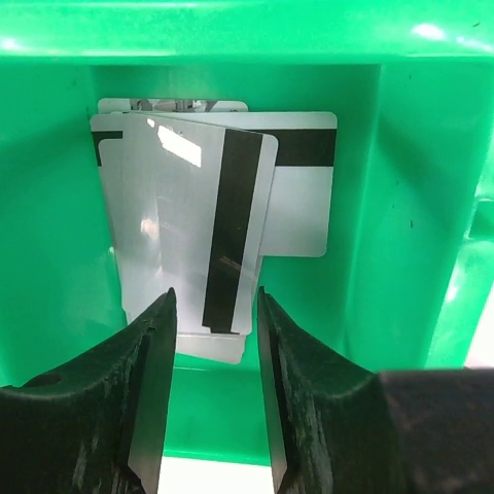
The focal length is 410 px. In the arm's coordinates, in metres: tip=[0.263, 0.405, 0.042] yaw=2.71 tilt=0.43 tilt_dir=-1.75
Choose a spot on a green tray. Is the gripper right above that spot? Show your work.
Green tray: pixel (440, 92)
Where the gripper would land: (222, 277)
Error right in the picture ≈ 0.053 m
Error up in the picture ≈ 0.076 m
Picture right, in the arm's axes = (cos(yaw), sin(yaw)) = (cos(2.71), sin(2.71)) = (-0.908, 0.418)
Picture up, in the arm's axes = (-sin(yaw), cos(yaw)) = (-0.418, -0.908)
Move = error right · picture right + error up · picture up = 0.053 · (-0.908, 0.418) + 0.076 · (-0.418, -0.908) = (-0.080, -0.047) m
Target = tip + move = (0.263, 0.405) + (-0.080, -0.047) = (0.183, 0.358) m
Distance to move = √((-0.080)² + (-0.047)²) = 0.093 m
Lined up (within 0.02 m)? 0.093 ≥ 0.02, so no
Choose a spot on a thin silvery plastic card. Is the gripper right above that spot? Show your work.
Thin silvery plastic card: pixel (186, 184)
Where the gripper would land: (222, 277)
Error right in the picture ≈ -0.013 m
Error up in the picture ≈ 0.039 m
Picture right, in the arm's axes = (cos(yaw), sin(yaw)) = (cos(2.71), sin(2.71)) = (-0.908, 0.418)
Picture up, in the arm's axes = (-sin(yaw), cos(yaw)) = (-0.418, -0.908)
Move = error right · picture right + error up · picture up = -0.013 · (-0.908, 0.418) + 0.039 · (-0.418, -0.908) = (-0.004, -0.041) m
Target = tip + move = (0.263, 0.405) + (-0.004, -0.041) = (0.259, 0.364) m
Distance to move = √((-0.004)² + (-0.041)²) = 0.041 m
Lined up (within 0.02 m)? 0.041 ≥ 0.02, so no
